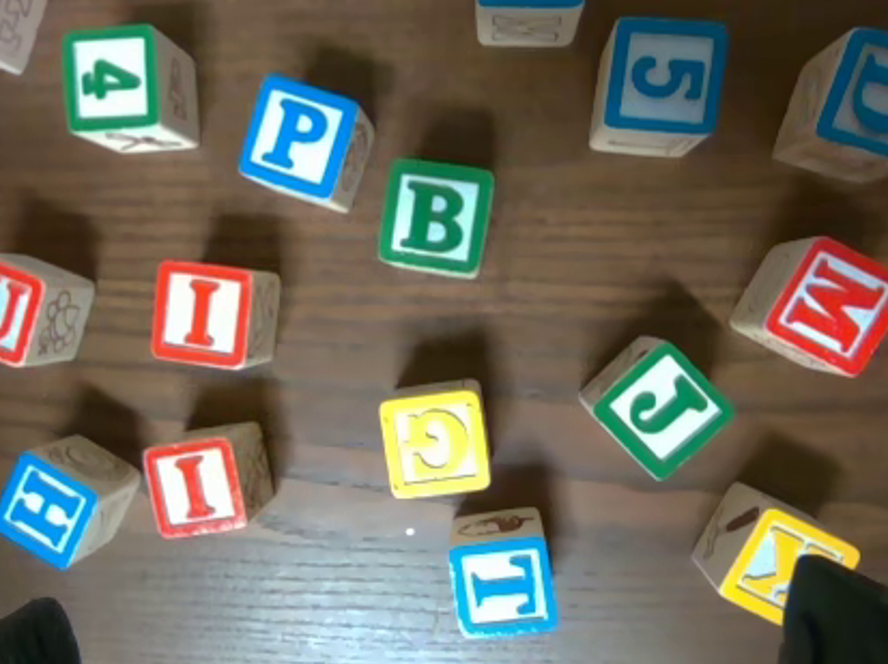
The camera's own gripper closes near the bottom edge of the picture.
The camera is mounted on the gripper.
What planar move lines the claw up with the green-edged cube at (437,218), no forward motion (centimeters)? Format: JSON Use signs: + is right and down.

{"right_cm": 0.8, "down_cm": -3.1}

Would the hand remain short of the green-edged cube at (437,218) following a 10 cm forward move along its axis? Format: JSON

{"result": true}

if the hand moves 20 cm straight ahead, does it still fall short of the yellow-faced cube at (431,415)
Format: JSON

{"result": false}

